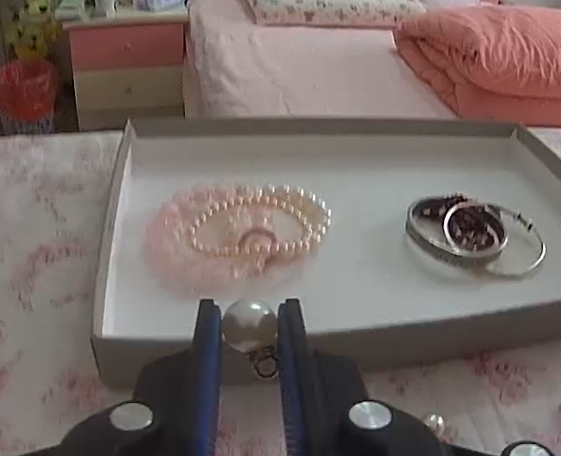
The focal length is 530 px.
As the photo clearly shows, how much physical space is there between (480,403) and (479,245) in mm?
120

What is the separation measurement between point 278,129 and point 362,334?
0.676 feet

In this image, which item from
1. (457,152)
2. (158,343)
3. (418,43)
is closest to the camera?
(158,343)

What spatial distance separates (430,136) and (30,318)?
320mm

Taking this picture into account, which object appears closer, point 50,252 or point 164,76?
point 50,252

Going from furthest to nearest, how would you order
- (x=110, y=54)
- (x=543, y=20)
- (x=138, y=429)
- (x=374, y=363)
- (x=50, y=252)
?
(x=110, y=54) → (x=543, y=20) → (x=50, y=252) → (x=374, y=363) → (x=138, y=429)

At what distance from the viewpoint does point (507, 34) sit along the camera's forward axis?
116.4cm

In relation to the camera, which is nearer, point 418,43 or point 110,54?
point 418,43

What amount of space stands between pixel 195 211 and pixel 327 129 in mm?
134

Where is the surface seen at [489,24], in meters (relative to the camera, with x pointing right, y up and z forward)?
(0.551, 0.517, 1.211)

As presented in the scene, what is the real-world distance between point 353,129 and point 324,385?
1.072 ft

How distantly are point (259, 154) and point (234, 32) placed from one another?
1377mm

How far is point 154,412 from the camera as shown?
77 millimetres

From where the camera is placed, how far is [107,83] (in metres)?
1.844

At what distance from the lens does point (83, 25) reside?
5.562 feet

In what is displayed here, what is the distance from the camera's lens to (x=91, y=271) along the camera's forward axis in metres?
0.281

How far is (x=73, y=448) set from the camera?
6.6cm

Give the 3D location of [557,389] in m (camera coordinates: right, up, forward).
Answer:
(0.142, -0.085, 0.233)

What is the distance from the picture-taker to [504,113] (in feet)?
3.949

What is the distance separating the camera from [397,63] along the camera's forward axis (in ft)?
4.965

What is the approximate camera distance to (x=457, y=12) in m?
1.325

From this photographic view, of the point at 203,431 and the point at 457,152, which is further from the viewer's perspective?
the point at 457,152

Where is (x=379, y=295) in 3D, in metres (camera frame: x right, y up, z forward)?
(0.055, -0.037, 0.284)
